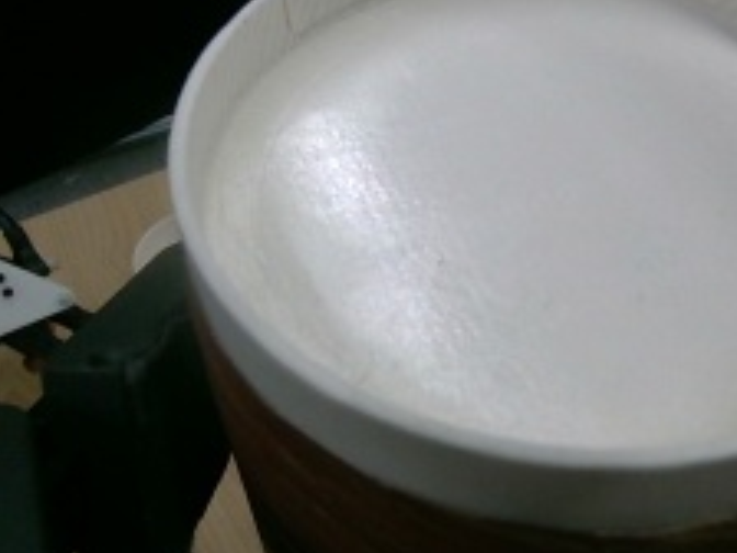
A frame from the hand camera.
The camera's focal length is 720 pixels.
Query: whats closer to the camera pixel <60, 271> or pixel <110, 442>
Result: pixel <110, 442>
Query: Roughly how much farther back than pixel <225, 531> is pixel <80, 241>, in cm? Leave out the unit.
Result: 17.3
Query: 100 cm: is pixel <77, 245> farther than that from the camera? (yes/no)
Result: no
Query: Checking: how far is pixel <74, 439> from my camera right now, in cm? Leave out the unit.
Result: 7.1
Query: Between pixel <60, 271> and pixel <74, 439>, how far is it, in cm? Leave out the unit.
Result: 59.4
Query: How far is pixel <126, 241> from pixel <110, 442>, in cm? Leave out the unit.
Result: 59.6
